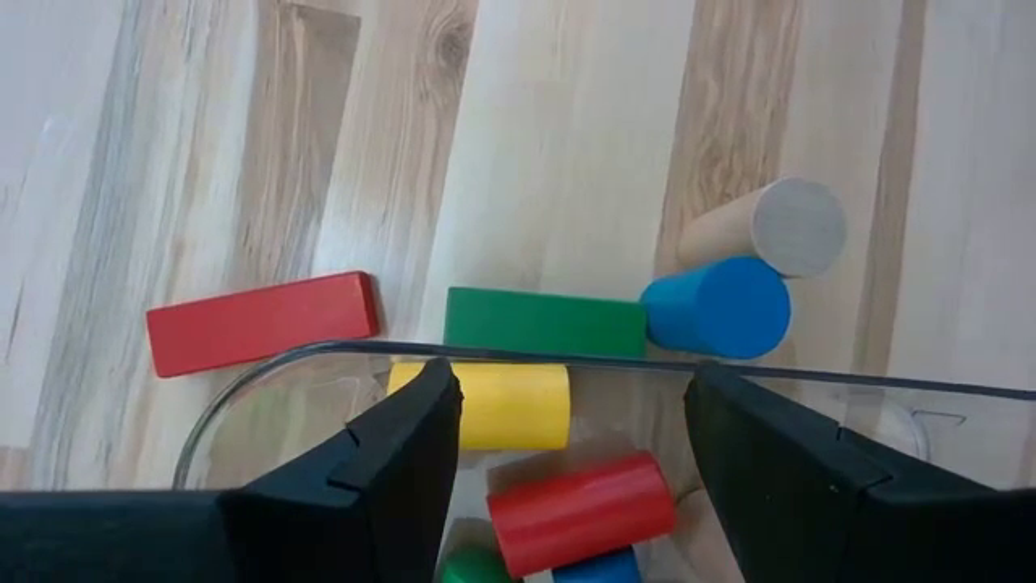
Suppose the photo is turned upside down. Does the tan cylinder at [779, 225] end up nearer the bottom than the red bar at [224, 331]? -> yes
If your gaze crosses the photo side to side and lands on the red bar at [224, 331] later than the tan cylinder at [779, 225], which edge is it heading toward, left or right? -> left
In standard pixel coordinates, does the blue cylinder at [717, 306] have a smaller x-coordinate than the red bar at [224, 331]? -> no
Drag the tan cylinder at [779, 225] horizontally toward the nearest side edge of the frame. Which of its sides is at the back, right or left? -> left
